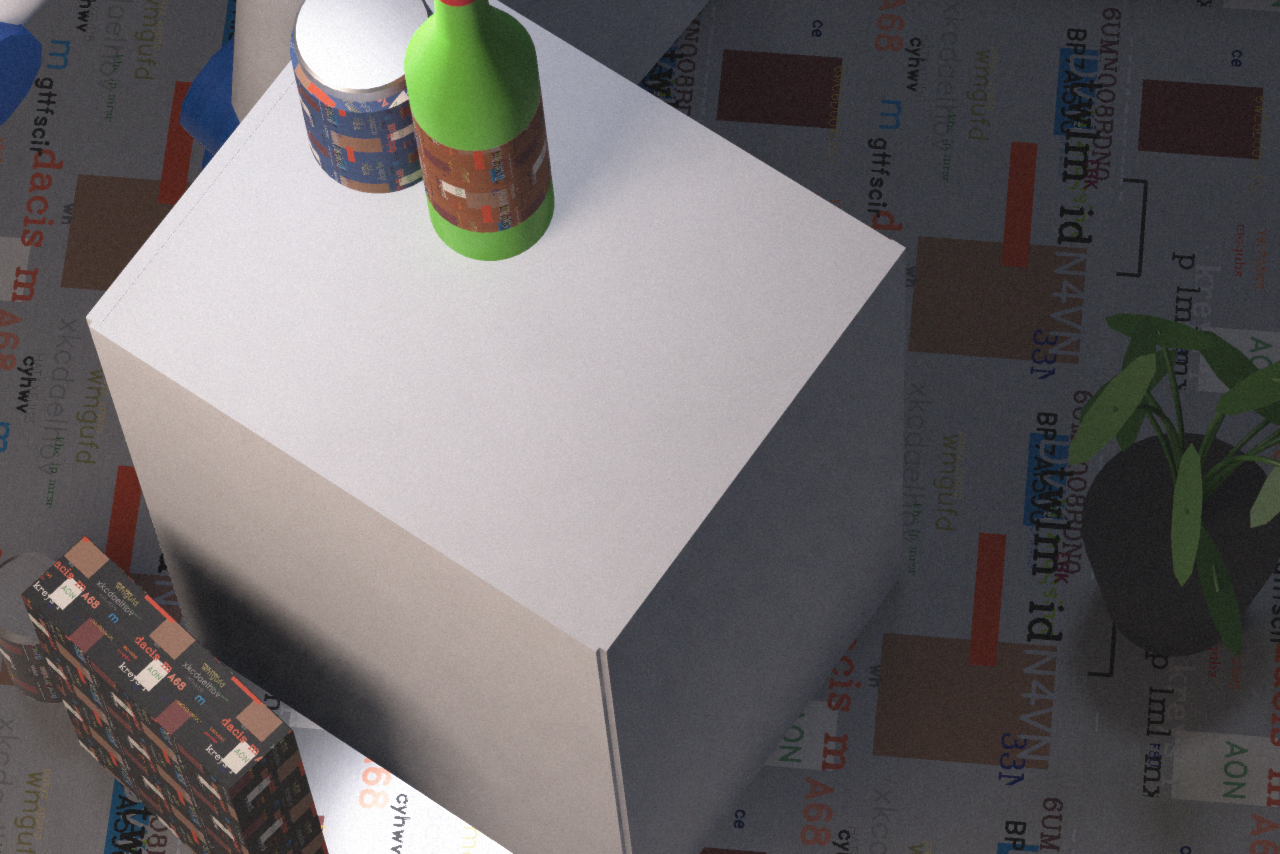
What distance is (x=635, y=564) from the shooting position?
10.365ft

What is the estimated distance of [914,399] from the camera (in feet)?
12.369

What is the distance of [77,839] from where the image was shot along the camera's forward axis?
3.667 m

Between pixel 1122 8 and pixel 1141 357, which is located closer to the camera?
pixel 1141 357

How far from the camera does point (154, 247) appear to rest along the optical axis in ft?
10.668

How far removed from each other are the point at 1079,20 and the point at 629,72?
1.075 ft

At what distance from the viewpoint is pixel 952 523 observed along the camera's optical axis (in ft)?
12.246

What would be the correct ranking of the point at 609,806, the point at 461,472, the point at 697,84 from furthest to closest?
the point at 697,84 → the point at 609,806 → the point at 461,472

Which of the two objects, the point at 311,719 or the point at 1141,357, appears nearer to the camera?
the point at 1141,357

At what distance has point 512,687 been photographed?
10.863 ft

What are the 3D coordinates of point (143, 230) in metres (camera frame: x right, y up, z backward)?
(-0.353, 0.140, -3.845)

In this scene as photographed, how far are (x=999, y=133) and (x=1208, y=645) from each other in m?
0.418

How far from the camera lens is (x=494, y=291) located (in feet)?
10.603

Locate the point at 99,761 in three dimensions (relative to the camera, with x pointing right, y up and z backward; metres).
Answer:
(-0.368, -0.228, -3.683)

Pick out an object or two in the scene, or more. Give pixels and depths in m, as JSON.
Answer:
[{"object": "box", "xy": [169, 714], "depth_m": 3.399}]

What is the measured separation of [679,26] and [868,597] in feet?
1.540

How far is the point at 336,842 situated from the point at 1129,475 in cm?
58.9

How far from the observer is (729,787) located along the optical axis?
3615 millimetres
